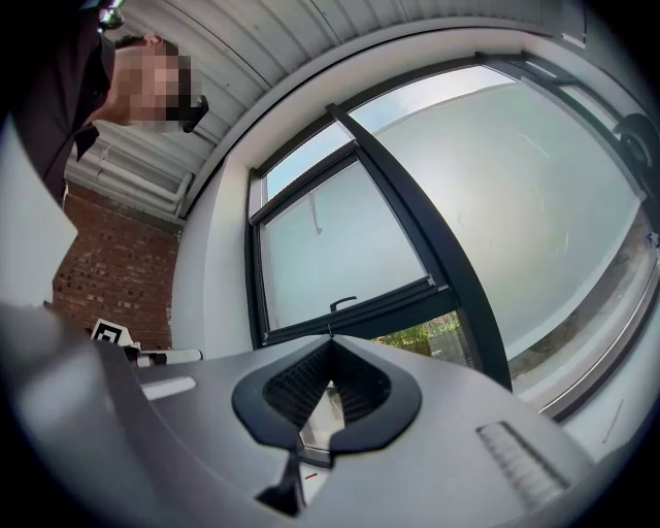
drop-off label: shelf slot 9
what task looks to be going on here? unclear, nothing obviously being handled
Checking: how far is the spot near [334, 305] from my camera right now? 61.6 centimeters
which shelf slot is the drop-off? slot 9
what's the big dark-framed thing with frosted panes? a window
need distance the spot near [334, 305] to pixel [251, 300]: 46.1 centimeters
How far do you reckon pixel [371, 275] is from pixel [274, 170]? 130.1 centimeters
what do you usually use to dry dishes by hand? a dish towel
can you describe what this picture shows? A fisheye view past a grey gripper with black fingers, showing a large frosted window, a white ceiling, a brick wall and a person with a blurred face at the left.
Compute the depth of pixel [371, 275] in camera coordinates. 58.9 centimeters
